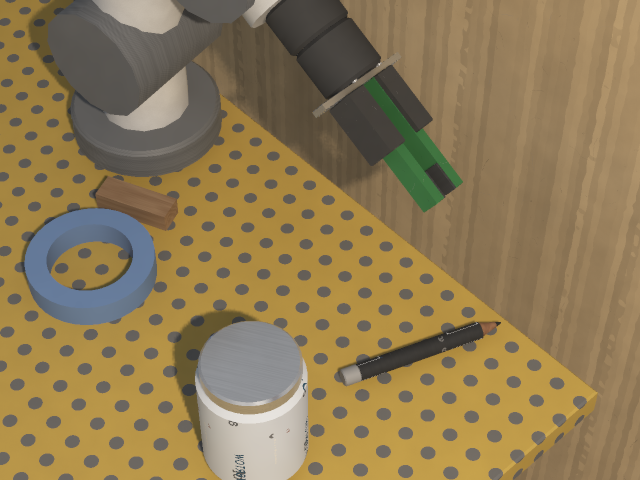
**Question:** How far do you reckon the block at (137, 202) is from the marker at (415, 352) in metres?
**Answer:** around 0.30 m

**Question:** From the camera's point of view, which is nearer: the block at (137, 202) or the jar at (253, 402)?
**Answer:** the jar

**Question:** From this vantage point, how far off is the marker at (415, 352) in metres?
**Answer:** around 1.26 m

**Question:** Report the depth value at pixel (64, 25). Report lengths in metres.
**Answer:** around 1.31 m

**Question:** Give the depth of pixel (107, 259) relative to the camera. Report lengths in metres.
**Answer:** around 1.34 m

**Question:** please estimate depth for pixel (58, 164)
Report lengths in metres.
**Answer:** around 1.42 m

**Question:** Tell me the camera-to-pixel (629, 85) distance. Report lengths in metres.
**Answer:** around 1.35 m

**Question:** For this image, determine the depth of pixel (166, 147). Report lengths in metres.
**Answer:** around 1.39 m

